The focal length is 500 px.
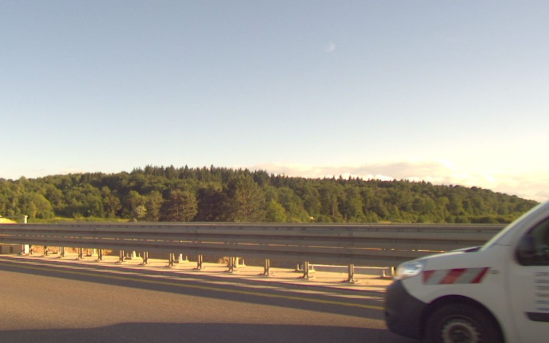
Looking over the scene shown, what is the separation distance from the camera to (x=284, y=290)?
32.2 ft

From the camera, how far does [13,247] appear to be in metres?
18.2

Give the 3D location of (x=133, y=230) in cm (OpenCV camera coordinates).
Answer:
(-382, 153, 1327)

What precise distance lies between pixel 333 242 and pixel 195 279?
10.9 ft

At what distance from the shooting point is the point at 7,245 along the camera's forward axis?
16916 millimetres

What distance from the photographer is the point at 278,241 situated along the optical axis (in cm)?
1087

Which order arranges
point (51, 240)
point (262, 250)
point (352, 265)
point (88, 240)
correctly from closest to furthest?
point (352, 265), point (262, 250), point (88, 240), point (51, 240)

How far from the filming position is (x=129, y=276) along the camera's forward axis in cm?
1184

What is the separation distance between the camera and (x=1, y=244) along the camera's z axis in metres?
17.1

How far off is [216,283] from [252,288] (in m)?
1.17

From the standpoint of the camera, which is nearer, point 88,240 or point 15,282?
point 15,282

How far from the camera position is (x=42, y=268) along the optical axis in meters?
13.6

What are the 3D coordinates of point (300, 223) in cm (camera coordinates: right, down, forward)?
(59, 119, 1200)

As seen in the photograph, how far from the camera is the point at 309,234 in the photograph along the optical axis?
34.4 ft

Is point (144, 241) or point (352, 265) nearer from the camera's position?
point (352, 265)

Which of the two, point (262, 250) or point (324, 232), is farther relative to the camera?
point (262, 250)

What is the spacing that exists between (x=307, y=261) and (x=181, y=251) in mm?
3504

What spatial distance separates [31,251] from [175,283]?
879cm

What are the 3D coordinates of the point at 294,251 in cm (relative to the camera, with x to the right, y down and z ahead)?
(42, 163, 1059)

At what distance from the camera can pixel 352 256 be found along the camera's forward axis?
10.0m

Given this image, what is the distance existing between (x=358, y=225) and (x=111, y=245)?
24.0 feet

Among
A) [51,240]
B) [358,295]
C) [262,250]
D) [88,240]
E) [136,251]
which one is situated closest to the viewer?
[358,295]

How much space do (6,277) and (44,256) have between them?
561 centimetres
